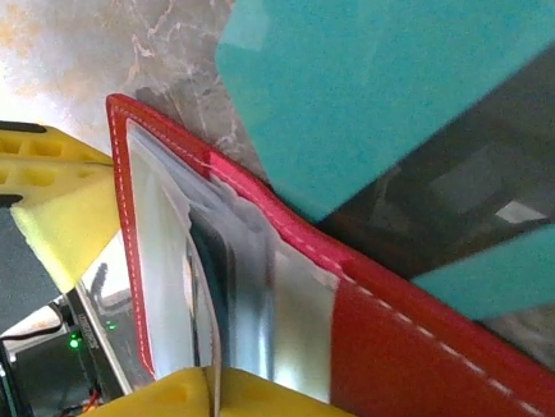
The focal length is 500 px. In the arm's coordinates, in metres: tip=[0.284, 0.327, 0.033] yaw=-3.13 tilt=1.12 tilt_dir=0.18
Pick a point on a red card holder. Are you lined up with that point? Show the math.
Red card holder: pixel (418, 369)
Going straight down, the gripper lands at: (260, 374)
Error right in the image ≈ 0.027 m
Error up in the image ≈ 0.032 m
Image right, in the arm's axes = (cos(yaw), sin(yaw)) = (cos(-3.13), sin(-3.13)) = (-1.000, -0.012)
Image up, in the arm's axes = (-sin(yaw), cos(yaw)) = (0.012, -1.000)
Move = error right × image right + error up × image up = 0.027 × (-1.000, -0.012) + 0.032 × (0.012, -1.000) = (-0.027, -0.032) m
New position = tip + move = (0.284, 0.327) + (-0.027, -0.032) = (0.257, 0.295) m
Length of the move = √((-0.027)² + (-0.032)²) = 0.042 m
Lined up (within 0.02 m)? 0.042 ≥ 0.02, so no
